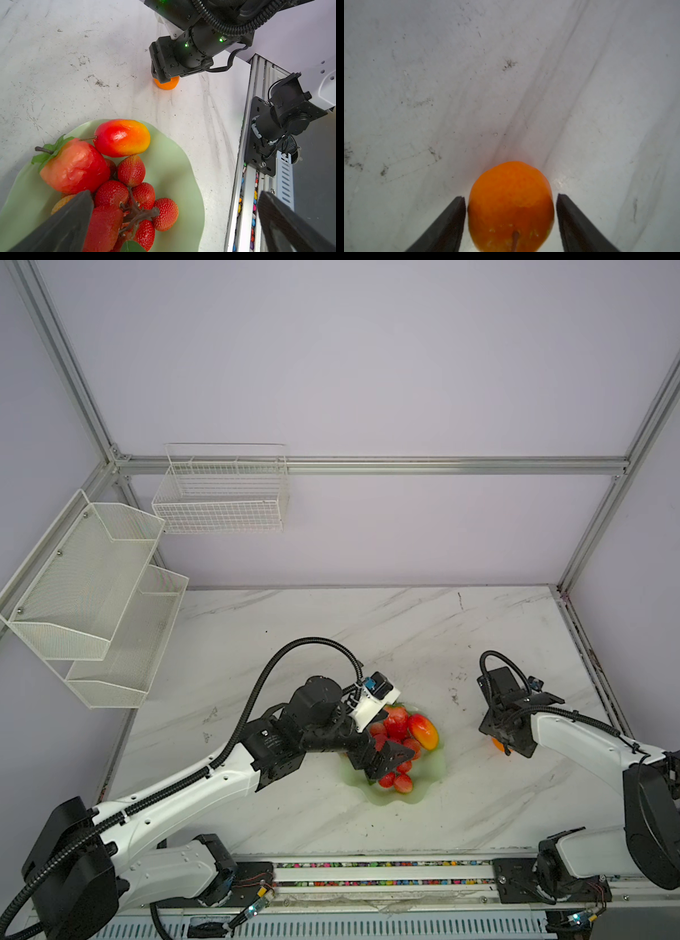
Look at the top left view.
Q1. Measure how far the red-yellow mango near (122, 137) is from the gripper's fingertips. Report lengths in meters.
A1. around 0.134 meters

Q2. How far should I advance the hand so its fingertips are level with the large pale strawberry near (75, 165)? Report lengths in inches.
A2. around 3.1 inches

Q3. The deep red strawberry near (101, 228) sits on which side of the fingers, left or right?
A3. left

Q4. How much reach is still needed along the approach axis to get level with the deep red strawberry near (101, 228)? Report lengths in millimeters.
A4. around 33 millimeters

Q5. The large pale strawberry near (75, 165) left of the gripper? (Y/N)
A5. Y

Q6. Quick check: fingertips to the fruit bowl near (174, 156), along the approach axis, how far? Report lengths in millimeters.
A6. around 140 millimeters

